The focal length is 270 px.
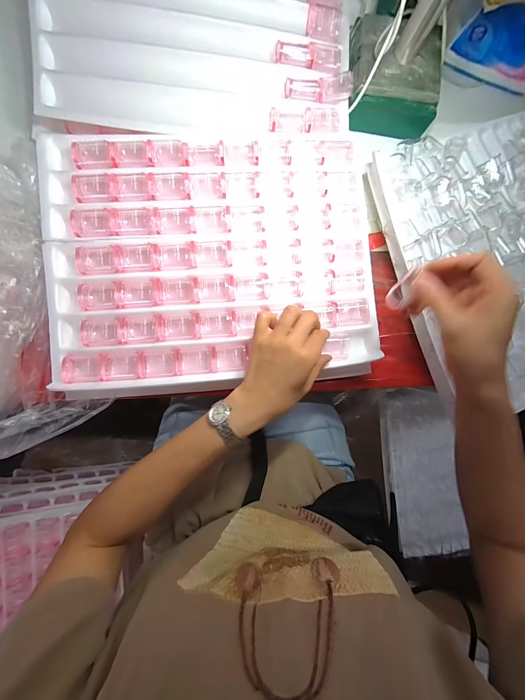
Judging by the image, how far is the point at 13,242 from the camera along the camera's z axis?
0.312m

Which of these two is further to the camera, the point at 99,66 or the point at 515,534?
the point at 99,66

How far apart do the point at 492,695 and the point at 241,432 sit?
0.235 metres

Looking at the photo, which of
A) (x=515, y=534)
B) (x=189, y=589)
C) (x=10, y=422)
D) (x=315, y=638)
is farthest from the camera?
(x=10, y=422)

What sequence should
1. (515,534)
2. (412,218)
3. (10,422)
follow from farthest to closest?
(412,218), (10,422), (515,534)

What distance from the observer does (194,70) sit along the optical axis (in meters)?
0.418

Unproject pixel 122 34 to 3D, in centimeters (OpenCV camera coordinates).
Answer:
(-19.5, -43.7, 37.2)

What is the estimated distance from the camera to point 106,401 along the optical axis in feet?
1.073

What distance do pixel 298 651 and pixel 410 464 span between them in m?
0.636

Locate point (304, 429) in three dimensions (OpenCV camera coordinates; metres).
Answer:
(0.068, 0.128, 0.435)

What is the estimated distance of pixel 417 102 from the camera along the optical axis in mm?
369

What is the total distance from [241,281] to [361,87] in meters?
0.309

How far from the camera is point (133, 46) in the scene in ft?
1.251

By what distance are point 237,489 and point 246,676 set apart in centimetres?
18.2

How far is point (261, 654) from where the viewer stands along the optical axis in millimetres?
171

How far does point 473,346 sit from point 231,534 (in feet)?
0.957

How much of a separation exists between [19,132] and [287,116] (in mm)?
363

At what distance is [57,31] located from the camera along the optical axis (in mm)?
330

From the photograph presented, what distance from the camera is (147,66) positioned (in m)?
0.395

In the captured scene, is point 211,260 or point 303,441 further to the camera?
point 303,441

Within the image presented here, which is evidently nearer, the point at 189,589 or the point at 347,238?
the point at 189,589

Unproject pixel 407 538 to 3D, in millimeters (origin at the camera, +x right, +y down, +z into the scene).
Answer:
(371, 481, 685)

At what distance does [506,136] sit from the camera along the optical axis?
0.387 meters
